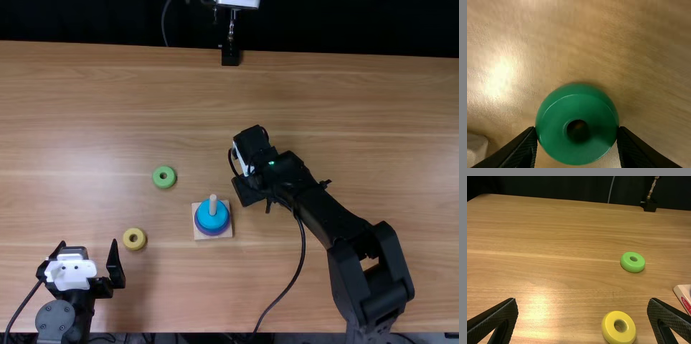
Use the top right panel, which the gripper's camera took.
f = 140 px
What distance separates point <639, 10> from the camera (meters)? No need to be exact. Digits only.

0.09

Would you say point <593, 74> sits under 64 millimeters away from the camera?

no

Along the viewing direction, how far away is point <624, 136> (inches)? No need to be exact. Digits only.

3

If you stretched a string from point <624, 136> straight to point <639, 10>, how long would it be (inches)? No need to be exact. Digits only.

3

